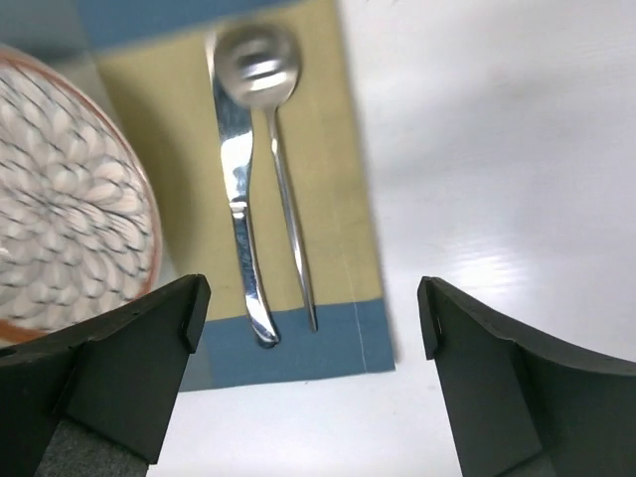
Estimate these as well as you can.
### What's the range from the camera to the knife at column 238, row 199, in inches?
10.5

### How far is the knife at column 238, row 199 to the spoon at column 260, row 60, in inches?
3.5

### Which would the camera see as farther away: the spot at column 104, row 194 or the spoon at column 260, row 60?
spot at column 104, row 194

